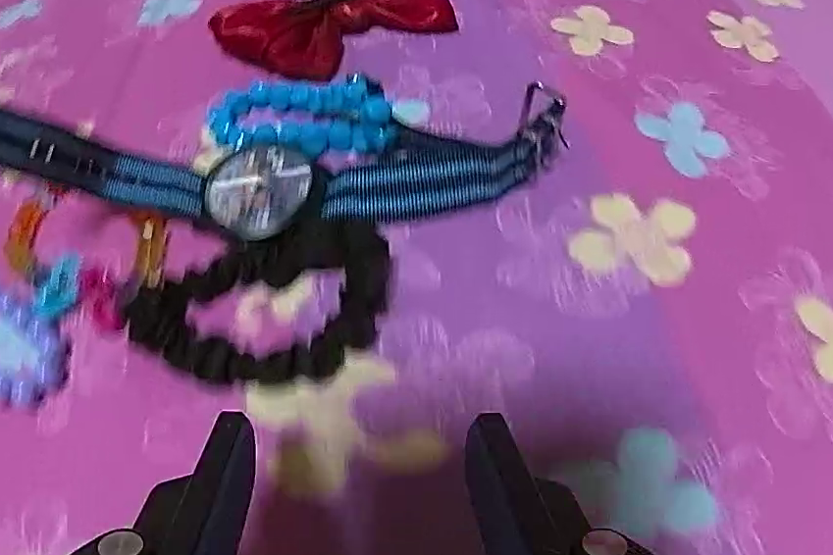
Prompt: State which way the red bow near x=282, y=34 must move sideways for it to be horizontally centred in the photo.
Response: Right

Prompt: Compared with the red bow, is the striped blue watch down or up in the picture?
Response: Down

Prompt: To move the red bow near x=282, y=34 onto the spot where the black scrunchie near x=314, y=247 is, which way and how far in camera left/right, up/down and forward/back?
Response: Right by 1.7 centimeters, down by 9.0 centimeters, back by 5.6 centimeters

